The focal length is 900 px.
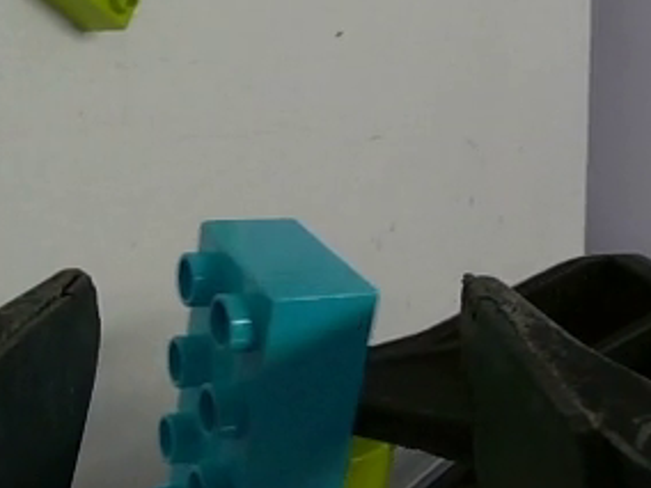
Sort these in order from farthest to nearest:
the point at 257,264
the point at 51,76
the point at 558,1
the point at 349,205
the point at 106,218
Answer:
the point at 558,1
the point at 349,205
the point at 106,218
the point at 51,76
the point at 257,264

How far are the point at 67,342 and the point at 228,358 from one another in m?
0.03

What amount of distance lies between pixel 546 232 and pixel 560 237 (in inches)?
1.52

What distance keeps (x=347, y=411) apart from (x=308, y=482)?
0.56 inches

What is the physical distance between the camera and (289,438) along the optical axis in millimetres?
147

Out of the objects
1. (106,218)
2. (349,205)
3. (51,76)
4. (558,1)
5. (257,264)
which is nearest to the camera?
(257,264)

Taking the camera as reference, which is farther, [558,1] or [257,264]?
[558,1]

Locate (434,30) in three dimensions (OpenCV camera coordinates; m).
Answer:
(0.061, -0.119, 0.498)

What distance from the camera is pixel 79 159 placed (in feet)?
0.96

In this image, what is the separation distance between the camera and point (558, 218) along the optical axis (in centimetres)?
71.0

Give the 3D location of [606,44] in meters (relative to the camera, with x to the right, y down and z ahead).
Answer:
(0.243, -0.173, 0.775)

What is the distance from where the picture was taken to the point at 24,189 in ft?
0.91

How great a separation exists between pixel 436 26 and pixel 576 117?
265mm

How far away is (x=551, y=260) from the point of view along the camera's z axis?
703mm

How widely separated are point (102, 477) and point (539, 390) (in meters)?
0.26

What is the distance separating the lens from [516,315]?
12.1 cm

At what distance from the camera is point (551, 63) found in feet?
2.17

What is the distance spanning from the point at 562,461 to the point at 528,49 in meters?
0.57

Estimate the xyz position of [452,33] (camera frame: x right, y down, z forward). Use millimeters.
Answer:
(74, -123, 519)

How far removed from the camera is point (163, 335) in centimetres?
33.9

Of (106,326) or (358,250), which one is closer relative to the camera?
(106,326)

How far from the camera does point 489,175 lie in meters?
0.58

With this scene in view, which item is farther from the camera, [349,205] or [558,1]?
[558,1]
